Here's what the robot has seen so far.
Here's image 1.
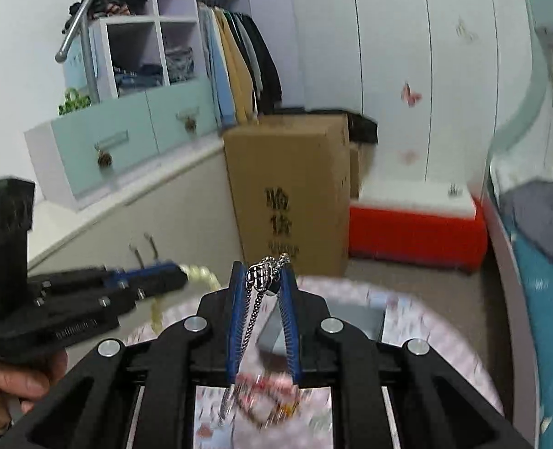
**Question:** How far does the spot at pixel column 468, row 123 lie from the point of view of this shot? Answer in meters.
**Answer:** 1.19 m

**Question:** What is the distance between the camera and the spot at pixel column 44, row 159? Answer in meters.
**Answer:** 0.70 m

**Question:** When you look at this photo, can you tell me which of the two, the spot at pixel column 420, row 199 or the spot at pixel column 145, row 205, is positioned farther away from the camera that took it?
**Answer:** The spot at pixel column 420, row 199

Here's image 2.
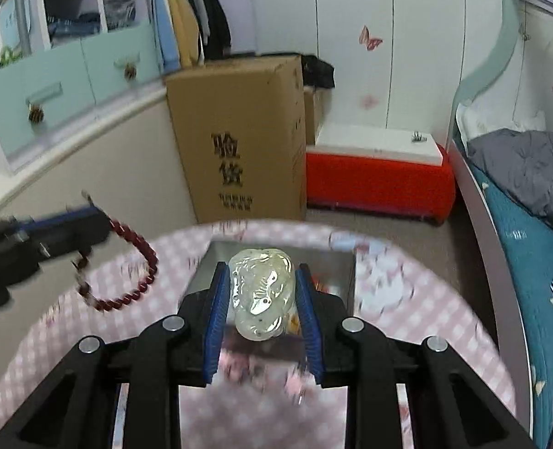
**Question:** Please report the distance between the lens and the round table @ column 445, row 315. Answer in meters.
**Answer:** 0.26 m

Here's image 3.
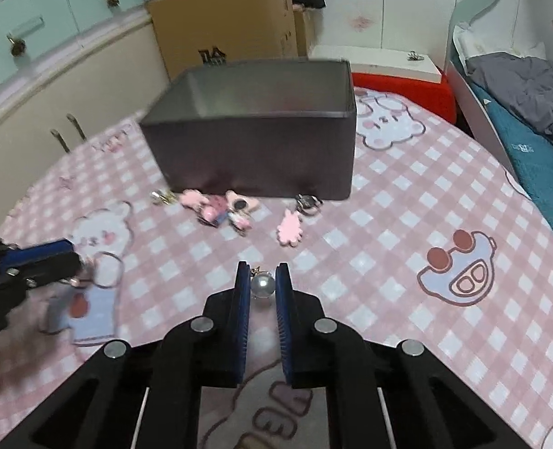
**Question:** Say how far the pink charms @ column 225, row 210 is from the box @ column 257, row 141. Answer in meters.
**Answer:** 0.06 m

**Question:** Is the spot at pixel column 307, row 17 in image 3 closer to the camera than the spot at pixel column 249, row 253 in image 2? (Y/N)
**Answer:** N

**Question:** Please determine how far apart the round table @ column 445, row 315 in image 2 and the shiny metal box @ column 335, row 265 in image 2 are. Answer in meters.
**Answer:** 0.14 m

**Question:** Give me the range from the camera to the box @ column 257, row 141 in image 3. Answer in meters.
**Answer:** 0.16 m

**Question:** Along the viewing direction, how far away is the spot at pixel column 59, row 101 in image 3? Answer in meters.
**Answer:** 0.54 m

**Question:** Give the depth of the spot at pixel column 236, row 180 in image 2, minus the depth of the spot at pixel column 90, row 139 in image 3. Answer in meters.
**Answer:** 0.77 m

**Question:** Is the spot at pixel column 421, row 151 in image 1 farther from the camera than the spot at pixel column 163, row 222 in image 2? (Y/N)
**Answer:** Y

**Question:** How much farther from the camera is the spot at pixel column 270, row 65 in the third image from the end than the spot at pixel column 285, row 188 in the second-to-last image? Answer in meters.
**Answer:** 0.28 m

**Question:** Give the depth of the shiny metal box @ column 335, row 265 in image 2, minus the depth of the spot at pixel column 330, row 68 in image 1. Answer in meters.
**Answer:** -1.09 m

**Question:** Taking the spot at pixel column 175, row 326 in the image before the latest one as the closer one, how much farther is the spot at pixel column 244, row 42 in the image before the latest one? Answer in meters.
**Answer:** 1.16 m

